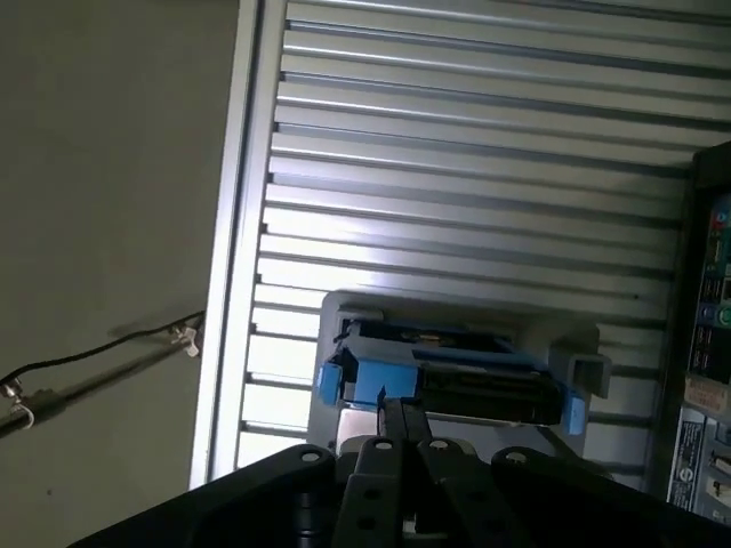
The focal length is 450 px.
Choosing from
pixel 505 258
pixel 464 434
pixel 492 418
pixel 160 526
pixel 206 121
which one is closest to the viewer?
pixel 160 526

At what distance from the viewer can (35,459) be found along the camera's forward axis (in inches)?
46.77

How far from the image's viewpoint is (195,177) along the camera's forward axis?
3.752 feet

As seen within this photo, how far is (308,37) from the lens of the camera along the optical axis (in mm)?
347

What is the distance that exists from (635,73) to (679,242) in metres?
0.136

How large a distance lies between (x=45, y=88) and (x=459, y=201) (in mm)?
1295

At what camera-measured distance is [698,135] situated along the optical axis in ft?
1.127

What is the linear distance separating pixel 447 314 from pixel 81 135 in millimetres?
1208

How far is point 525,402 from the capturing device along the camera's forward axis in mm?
197

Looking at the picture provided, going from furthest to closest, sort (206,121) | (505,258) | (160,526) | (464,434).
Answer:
(206,121) > (505,258) > (464,434) > (160,526)

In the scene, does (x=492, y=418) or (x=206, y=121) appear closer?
(x=492, y=418)

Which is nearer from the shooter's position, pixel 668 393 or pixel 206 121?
pixel 668 393

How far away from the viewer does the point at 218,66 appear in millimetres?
1136

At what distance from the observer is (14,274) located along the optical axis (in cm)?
116.5

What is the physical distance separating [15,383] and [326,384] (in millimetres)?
425

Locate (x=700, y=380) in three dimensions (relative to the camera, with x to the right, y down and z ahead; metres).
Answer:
(0.237, 0.074, 0.315)

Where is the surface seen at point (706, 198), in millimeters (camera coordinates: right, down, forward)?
(247, -57, 322)

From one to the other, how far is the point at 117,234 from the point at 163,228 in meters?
0.127

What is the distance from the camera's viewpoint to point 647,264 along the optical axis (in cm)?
34.7

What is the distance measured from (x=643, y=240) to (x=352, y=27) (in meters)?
0.282

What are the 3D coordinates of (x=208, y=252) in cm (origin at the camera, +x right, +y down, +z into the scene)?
(-41.1, -6.1, 115.1)

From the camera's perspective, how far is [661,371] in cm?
34.9

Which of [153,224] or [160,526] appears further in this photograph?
[153,224]
